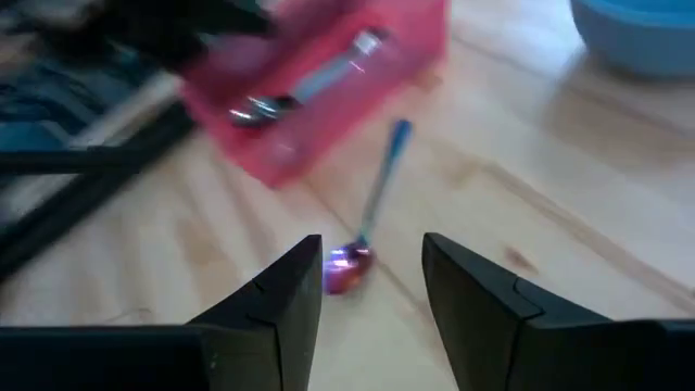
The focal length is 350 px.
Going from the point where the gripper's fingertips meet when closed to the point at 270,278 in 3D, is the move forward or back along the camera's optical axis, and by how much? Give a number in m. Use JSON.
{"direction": "back", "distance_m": 0.033}

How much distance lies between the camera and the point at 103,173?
0.42 m

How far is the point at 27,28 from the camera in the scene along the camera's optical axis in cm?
15.5

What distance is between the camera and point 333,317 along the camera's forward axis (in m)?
0.25

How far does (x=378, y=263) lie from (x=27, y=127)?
1.61 meters

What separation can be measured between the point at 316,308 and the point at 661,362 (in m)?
0.07

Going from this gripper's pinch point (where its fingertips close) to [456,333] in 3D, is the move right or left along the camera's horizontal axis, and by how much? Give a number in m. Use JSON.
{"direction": "right", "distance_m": 0.018}

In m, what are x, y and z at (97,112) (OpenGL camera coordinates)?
(-1.002, 0.322, -1.407)

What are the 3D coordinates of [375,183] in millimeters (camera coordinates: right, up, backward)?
(25, 8, -301)

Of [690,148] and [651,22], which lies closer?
[651,22]

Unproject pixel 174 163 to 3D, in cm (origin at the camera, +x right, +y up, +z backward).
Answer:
(-20.5, 3.5, -42.0)

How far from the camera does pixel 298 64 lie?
1.426ft

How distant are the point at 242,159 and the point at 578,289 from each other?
25.6 centimetres

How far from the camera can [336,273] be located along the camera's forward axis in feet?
0.84

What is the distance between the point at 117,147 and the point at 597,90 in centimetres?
49.7

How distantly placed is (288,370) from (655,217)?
0.25 m

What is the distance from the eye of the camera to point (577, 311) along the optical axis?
0.208ft

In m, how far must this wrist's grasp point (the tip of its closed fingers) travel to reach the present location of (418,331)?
0.14

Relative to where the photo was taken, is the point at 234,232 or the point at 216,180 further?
the point at 216,180

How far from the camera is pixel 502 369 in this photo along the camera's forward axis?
2.72 inches

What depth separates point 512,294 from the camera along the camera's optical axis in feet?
0.23

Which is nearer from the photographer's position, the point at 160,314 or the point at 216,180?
the point at 160,314

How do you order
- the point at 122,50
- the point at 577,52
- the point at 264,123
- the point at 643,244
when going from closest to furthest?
the point at 122,50, the point at 643,244, the point at 577,52, the point at 264,123

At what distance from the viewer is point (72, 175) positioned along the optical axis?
17.69 inches

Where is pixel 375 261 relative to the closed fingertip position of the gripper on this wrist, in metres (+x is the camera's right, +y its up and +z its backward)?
(0.011, -0.033, -0.154)

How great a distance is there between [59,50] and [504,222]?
0.901 ft

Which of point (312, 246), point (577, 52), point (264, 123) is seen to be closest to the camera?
point (312, 246)
